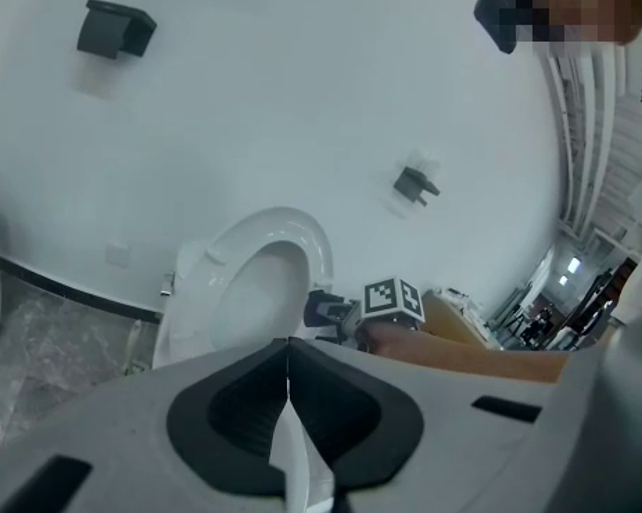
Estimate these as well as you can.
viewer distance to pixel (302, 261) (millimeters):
458
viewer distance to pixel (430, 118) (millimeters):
726
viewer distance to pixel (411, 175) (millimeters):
811
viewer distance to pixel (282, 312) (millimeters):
525
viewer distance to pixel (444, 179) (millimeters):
940
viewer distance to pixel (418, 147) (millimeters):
783
